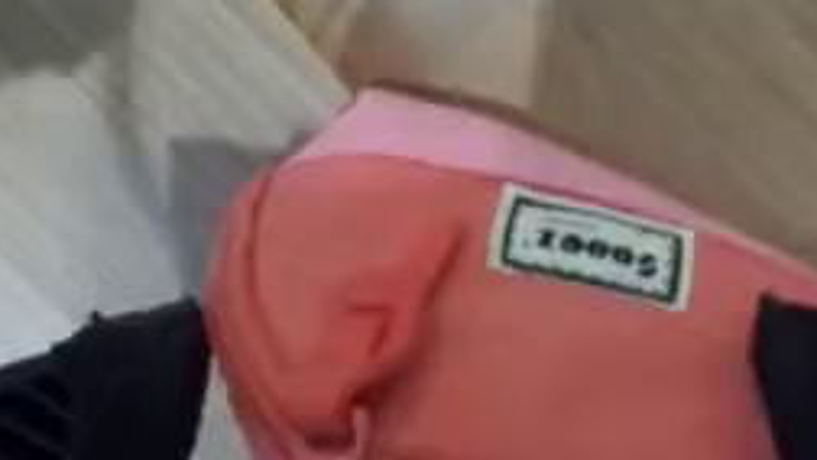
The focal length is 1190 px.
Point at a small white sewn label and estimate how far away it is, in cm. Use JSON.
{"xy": [572, 241], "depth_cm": 21.4}
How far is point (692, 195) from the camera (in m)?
0.252
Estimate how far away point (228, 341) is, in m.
0.206
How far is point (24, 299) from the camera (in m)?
0.280
